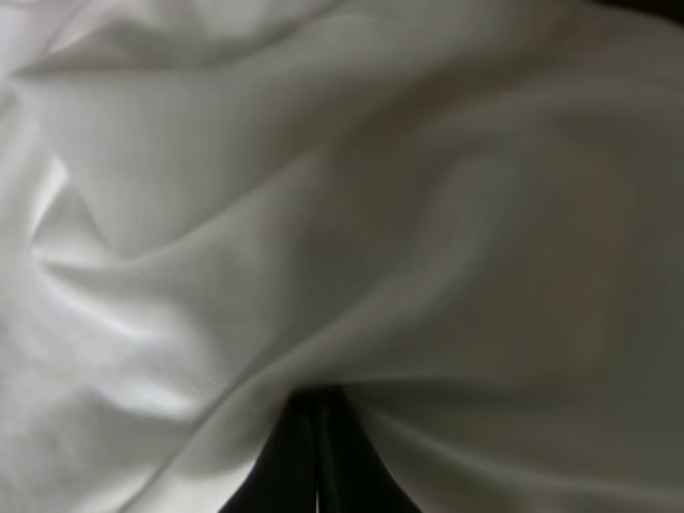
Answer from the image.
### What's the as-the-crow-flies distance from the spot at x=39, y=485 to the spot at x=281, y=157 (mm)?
113 millimetres

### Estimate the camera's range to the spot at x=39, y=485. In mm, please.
123 millimetres

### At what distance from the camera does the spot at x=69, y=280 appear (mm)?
118 millimetres

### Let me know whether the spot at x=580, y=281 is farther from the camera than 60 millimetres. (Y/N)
Y

